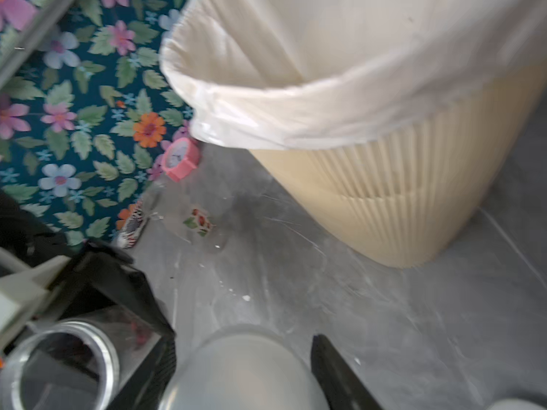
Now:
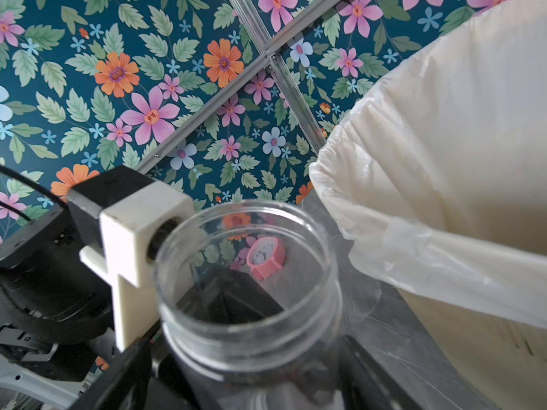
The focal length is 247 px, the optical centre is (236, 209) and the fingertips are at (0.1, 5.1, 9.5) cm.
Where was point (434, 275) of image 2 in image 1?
[228, 126]
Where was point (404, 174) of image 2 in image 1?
[264, 51]
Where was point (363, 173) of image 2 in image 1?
[221, 51]
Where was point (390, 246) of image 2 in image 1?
[199, 107]
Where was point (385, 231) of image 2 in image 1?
[195, 94]
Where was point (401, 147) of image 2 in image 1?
[260, 21]
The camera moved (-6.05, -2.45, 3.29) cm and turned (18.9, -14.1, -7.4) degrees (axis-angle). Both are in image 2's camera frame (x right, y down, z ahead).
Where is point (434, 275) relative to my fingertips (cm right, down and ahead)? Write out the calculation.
Match in image 1: (228, 126)
Lens distortion: small
With the camera's turn undone = (228, 126) rotated by (-18.9, 14.1, 7.4) degrees = (294, 213)
Disparity in x = 294 − 434 = -140 px
Pixels from centre = 294 − 236 = 58 px
Depth = (focal length × move right − pixels from centre × move ahead) / disparity = (247 × (-6.05) − 58 × 3.29) / (-140) = (-1494.35 − 190.82) / (-140) = -1685.17 / (-140) = 12.0 cm
Right of the camera ≈ 9.6 cm
Down from the camera ≈ 3.0 cm
Offset = (right, down, depth) − fingertips = (9.6, 3.0, 12.0) − (0.1, 5.1, 9.5) = (9.5, -2.1, 2.5) cm
Between the fingers? no
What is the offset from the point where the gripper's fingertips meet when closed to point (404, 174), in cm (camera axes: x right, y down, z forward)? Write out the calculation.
Match in image 1: (264, 51)
Lens distortion: small
With the camera's turn undone = (264, 51) rotated by (-18.9, 14.1, 7.4) degrees = (335, 151)
Disparity in x = 335 − 404 = -69 px
Pixels from centre = 335 − 236 = 99 px
Depth = (focal length × move right − pixels from centre × move ahead) / disparity = (247 × (-6.05) − 99 × 3.29) / (-69) = (-1494.35 − 325.71) / (-69) = -1820.06 / (-69) = 26.4 cm
Right of the camera ≈ 18.0 cm
Down from the camera ≈ -3.5 cm
Offset = (right, down, depth) − fingertips = (18.0, -3.5, 26.4) − (0.1, 5.1, 9.5) = (17.9, -8.6, 16.9) cm
Between the fingers? no
